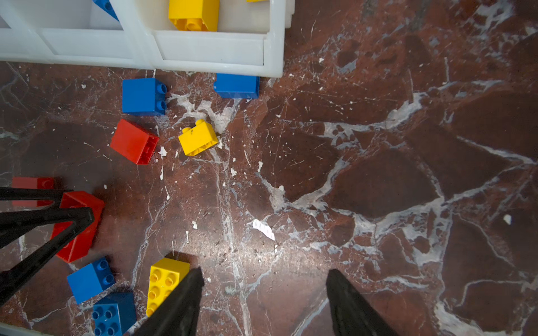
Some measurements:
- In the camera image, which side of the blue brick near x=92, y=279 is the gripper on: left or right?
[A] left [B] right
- B
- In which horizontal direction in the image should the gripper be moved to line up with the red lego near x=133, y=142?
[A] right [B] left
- B
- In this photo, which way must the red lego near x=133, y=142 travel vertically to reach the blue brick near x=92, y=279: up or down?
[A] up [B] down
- B
